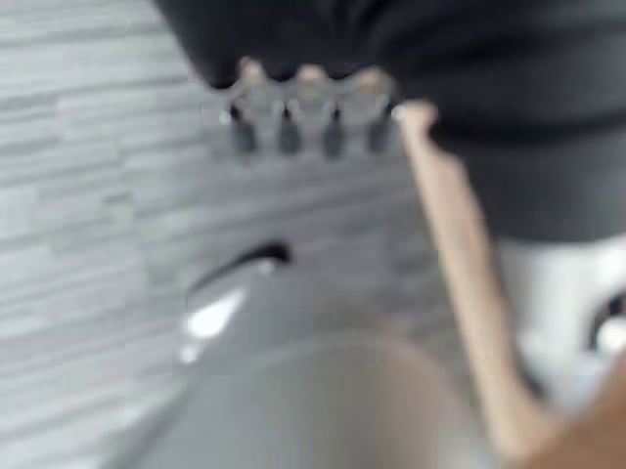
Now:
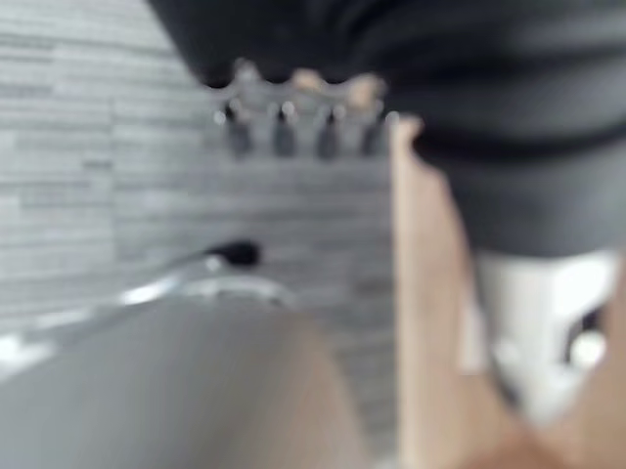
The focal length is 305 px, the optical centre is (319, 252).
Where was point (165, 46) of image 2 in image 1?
[157, 75]
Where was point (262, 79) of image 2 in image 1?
on the gripper
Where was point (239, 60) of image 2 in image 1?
on the gripper
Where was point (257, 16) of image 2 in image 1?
on the gripper
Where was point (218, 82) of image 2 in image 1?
on the gripper
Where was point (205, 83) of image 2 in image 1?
on the gripper
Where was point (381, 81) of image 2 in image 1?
on the gripper
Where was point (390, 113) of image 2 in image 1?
on the gripper
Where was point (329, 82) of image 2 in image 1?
on the gripper
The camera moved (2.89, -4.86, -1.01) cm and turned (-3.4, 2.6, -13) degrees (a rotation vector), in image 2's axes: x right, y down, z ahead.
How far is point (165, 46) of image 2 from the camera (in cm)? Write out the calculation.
In image 1: (157, 75)
Lens distortion: small
Without the rotation = (157, 75) rotated by (3.4, -2.6, 13) degrees = (181, 9)
Parallax in y = 9 - 46 = -37 px
Pixels from centre = 9 - 252 = -243 px
Depth = (focal length · move down - pixels from centre · move ahead) / parallax = (305 · (-4.86) - (-243) · (-1.01)) / (-37) = (-1482.3 - 245.43) / (-37) = -1727.73 / (-37) = 46.7 cm
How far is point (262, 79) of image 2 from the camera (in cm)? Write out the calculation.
In image 1: it moves with the camera, so can't triangulate
Estimated depth ≈ 10.5 cm
